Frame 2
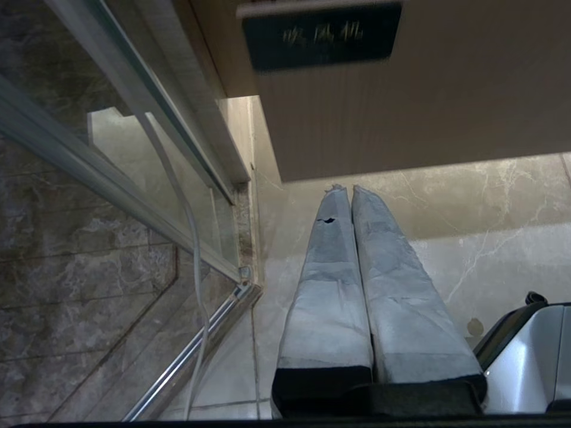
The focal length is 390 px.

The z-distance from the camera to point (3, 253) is 66.7 cm.
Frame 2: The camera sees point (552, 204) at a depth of 64.0 cm.
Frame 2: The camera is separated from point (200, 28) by 40.6 cm.
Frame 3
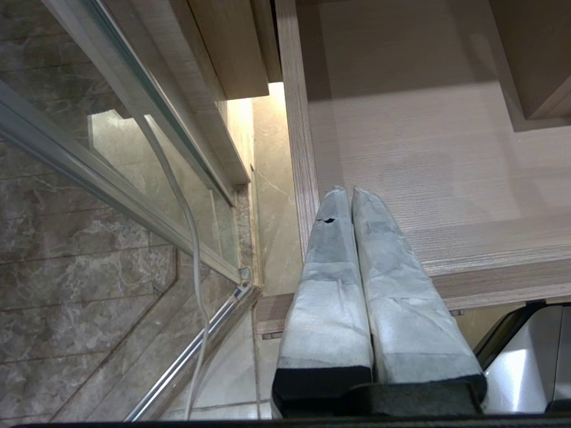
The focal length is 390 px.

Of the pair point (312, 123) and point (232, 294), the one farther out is point (232, 294).
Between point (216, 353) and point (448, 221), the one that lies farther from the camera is point (216, 353).
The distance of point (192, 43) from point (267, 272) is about 38.2 cm.
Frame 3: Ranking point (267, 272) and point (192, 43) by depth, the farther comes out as point (267, 272).
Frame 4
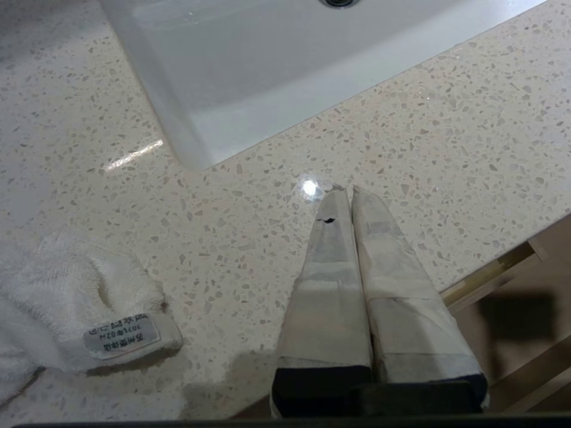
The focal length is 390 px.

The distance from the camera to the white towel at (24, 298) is 18.0 cm.
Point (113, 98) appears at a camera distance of 25.6 cm.
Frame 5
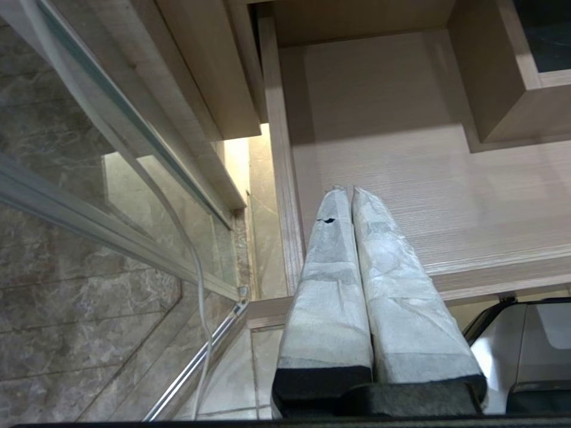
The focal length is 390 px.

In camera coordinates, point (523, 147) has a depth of 48.8 cm.
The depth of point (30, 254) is 74.5 cm.
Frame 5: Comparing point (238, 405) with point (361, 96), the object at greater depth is point (238, 405).
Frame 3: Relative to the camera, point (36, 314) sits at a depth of 62.9 cm.
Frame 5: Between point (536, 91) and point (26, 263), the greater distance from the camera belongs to point (26, 263).
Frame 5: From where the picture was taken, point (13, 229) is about 76.5 cm away.
